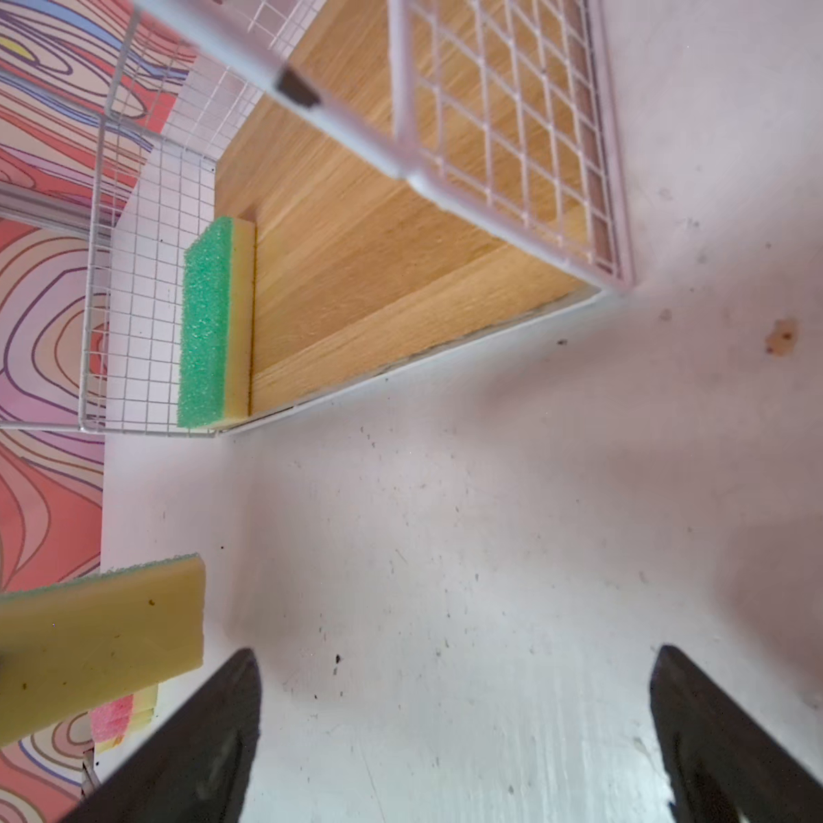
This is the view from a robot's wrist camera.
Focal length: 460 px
1. Along the approach direction, how far must the gripper still advance to reach the held sponge seen at (86, 642)?
A: 3.4 centimeters
B: 11.1 centimeters
C: 7.5 centimeters
D: 5.0 centimeters
B: 11.1 centimeters
2. Sideways adjustment for the held sponge seen at (86, 642)?
A: 20.6 centimeters right
B: 20.6 centimeters left
B: 20.6 centimeters left
